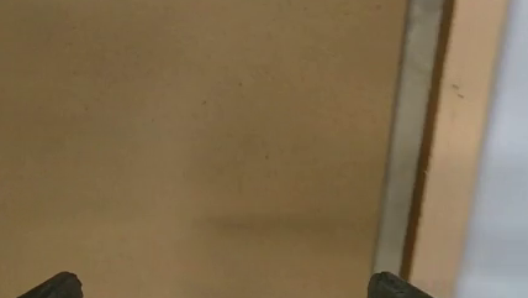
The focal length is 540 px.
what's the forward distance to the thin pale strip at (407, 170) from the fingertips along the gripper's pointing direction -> 5 cm
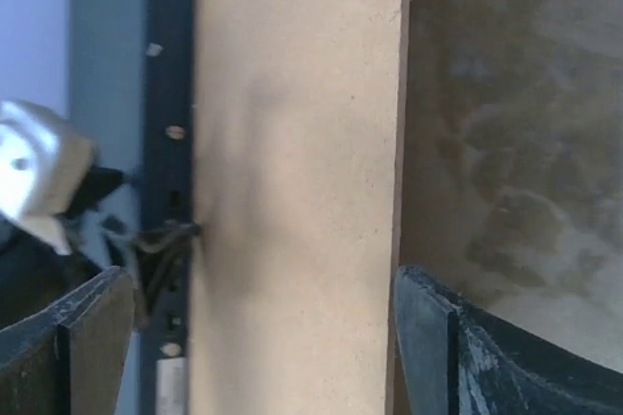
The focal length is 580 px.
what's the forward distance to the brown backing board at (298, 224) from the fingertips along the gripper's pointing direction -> 9 cm
